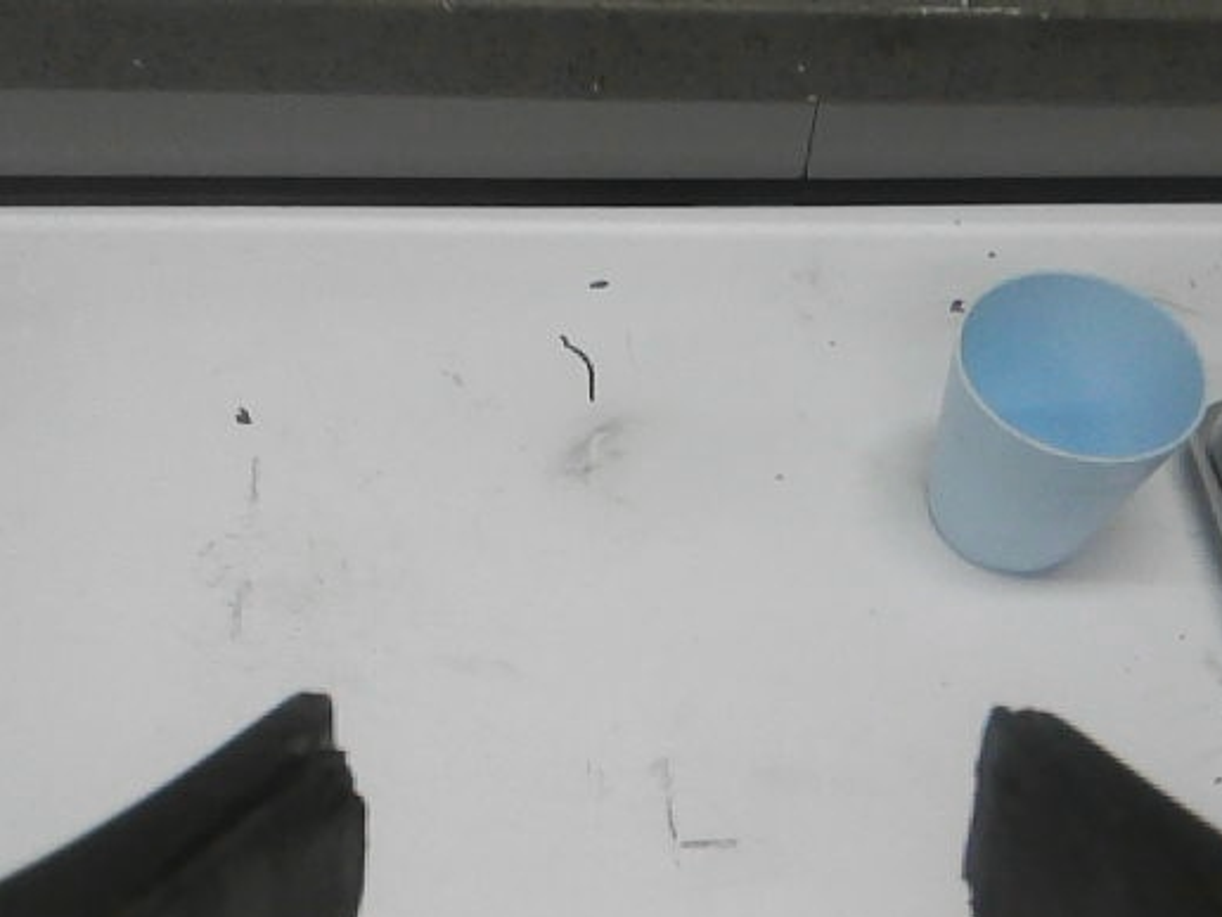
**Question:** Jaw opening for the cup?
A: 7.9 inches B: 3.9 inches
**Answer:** B

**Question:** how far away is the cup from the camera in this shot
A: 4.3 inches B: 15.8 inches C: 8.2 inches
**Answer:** B

